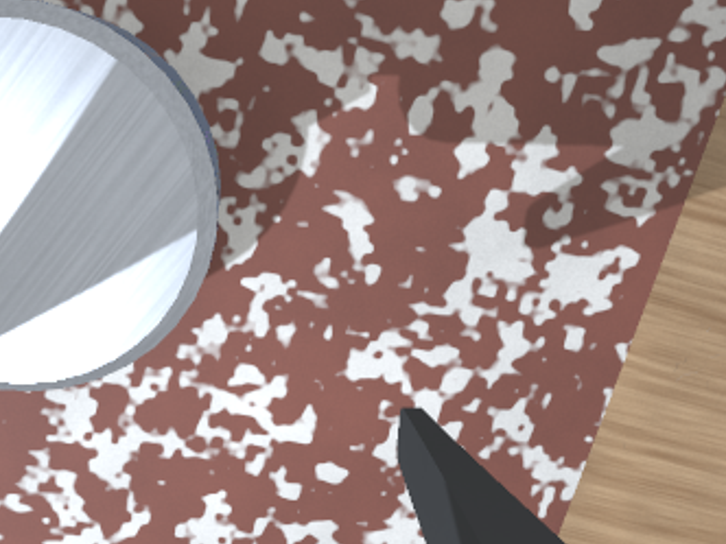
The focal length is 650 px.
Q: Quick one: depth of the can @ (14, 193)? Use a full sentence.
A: From the lens, the can @ (14, 193) is about 12.2cm away.
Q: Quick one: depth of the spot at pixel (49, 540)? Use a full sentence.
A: From the lens, the spot at pixel (49, 540) is about 18.7cm away.
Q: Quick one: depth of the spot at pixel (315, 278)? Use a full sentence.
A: From the lens, the spot at pixel (315, 278) is about 17.7cm away.
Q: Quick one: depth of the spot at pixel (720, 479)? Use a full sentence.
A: From the lens, the spot at pixel (720, 479) is about 22.4cm away.
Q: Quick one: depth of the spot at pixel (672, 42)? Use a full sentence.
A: From the lens, the spot at pixel (672, 42) is about 17.6cm away.
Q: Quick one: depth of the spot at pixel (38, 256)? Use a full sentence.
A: From the lens, the spot at pixel (38, 256) is about 12.7cm away.
